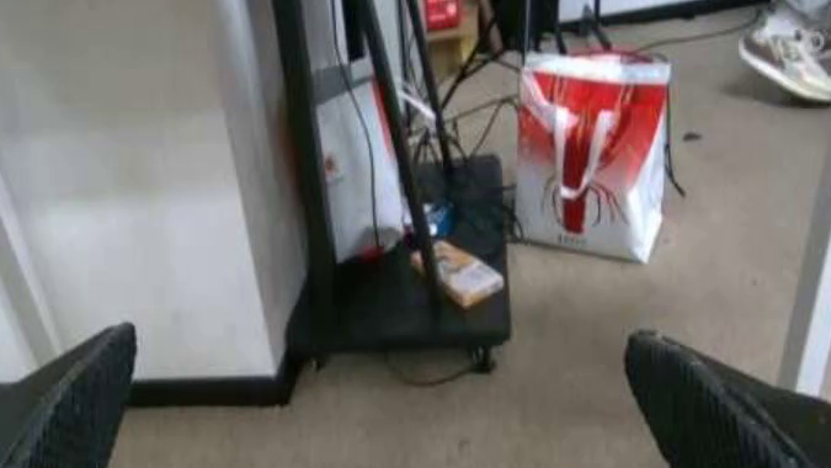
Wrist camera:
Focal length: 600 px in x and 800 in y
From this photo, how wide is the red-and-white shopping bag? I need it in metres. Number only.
0.281
